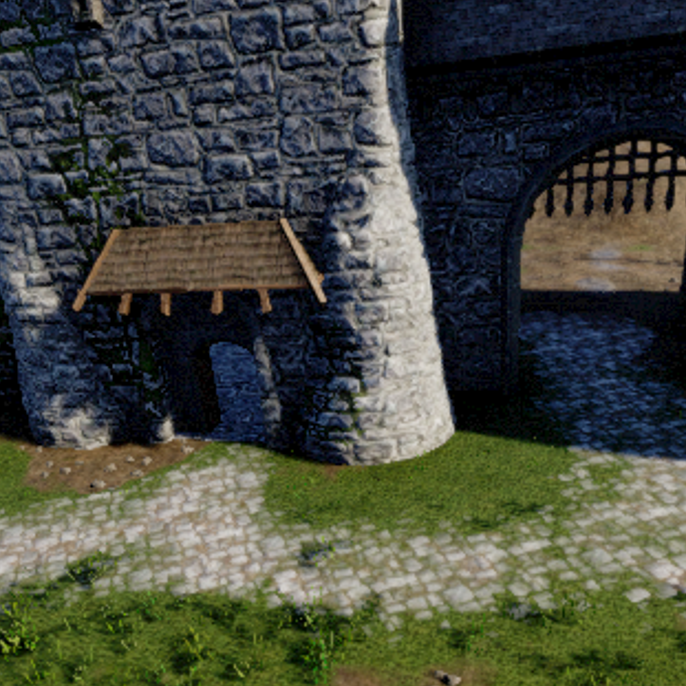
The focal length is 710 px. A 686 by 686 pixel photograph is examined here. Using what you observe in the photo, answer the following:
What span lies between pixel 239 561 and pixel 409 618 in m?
3.69

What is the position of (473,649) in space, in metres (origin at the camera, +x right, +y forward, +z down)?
(2.08, 11.36, 5.01)

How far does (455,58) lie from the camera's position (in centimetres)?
1671

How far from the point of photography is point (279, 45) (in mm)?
14636

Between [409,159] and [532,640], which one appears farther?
[409,159]

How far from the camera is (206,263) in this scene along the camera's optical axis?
16.1 meters

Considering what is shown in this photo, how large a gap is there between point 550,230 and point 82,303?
81.5 feet

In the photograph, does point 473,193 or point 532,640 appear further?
point 473,193

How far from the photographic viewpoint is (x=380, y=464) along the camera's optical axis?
55.4 feet

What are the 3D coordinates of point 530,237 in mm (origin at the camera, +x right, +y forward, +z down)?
(8640, 34950, -4829)

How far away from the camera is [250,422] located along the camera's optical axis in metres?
19.4

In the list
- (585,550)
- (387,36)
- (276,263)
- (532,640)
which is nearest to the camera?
(532,640)

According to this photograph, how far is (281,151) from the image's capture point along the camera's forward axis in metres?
15.4

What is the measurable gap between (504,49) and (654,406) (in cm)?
935

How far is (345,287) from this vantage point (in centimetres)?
1588

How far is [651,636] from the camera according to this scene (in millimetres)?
11471

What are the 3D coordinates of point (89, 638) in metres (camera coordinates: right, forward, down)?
(-4.61, 11.99, 5.37)

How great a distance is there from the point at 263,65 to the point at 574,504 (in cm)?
1104

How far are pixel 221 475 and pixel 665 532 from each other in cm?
959

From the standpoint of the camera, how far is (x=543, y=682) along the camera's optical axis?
10697 mm

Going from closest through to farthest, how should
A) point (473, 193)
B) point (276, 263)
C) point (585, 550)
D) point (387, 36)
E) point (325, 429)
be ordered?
point (585, 550) < point (387, 36) < point (276, 263) < point (325, 429) < point (473, 193)

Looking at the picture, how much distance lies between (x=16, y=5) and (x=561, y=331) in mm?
17914

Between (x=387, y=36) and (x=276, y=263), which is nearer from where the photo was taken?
(x=387, y=36)
